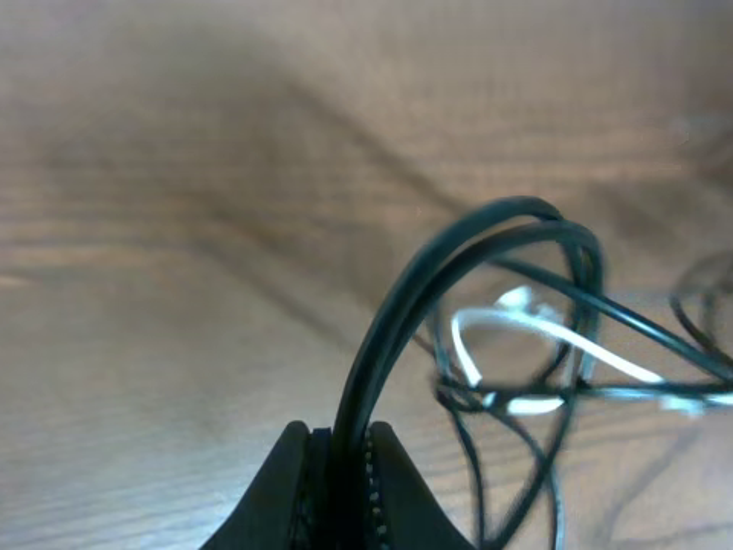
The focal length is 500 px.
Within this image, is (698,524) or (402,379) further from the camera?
(698,524)

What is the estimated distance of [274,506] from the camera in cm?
6.3

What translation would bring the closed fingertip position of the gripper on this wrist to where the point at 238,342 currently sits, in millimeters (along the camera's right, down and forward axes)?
(-69, 6, 194)

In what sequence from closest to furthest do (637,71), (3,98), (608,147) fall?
1. (3,98)
2. (608,147)
3. (637,71)

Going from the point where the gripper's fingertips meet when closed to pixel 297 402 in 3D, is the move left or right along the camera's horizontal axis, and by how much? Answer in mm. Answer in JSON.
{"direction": "left", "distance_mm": 35}

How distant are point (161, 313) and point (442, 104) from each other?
0.792 feet

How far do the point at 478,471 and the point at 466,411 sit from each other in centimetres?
3.6

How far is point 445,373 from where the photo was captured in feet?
1.043

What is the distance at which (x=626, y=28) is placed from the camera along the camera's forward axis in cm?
42.8

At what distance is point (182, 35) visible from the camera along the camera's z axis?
0.323 meters

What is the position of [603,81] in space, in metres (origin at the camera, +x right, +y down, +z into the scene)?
(0.190, -0.155, 0.408)

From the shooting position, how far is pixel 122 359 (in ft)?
0.888

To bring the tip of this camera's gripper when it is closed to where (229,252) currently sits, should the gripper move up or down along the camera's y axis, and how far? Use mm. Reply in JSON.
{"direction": "up", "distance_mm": 47}

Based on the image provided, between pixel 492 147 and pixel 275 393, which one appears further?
pixel 492 147

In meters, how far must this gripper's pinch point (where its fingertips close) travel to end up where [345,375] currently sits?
0.208

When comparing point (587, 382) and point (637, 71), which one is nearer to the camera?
point (587, 382)

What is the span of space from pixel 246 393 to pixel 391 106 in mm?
218

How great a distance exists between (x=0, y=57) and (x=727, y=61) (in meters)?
0.565

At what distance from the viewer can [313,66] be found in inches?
13.52

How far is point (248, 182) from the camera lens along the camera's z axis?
313 millimetres

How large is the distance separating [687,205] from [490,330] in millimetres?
204

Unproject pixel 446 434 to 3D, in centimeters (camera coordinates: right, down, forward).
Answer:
(4.9, 9.9, 30.9)

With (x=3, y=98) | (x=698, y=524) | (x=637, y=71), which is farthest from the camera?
(x=637, y=71)

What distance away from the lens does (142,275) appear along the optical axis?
0.930ft

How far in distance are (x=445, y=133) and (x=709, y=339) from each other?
24.6 centimetres

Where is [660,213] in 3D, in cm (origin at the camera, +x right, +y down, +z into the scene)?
(22.5, -4.7, 39.1)

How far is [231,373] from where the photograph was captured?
28.4cm
